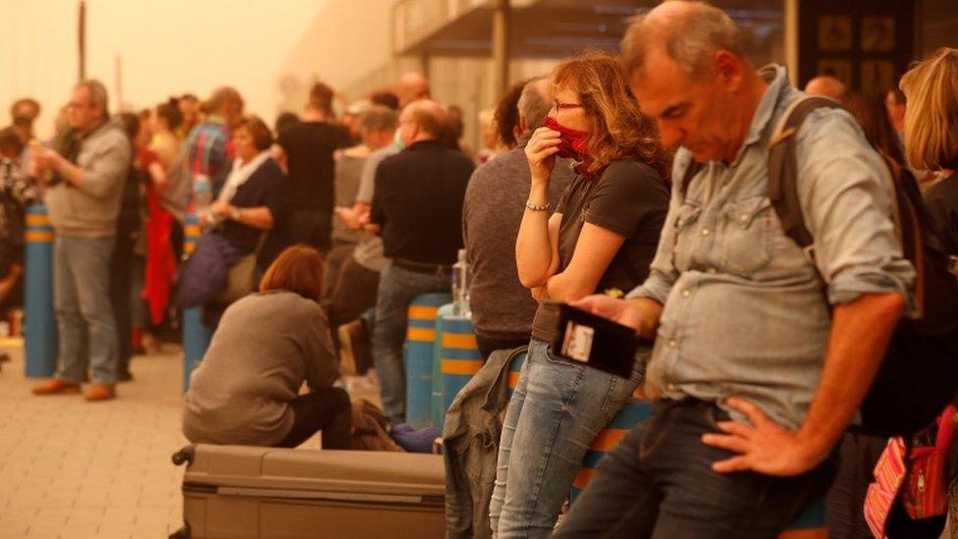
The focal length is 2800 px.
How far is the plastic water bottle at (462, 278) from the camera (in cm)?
1363.4
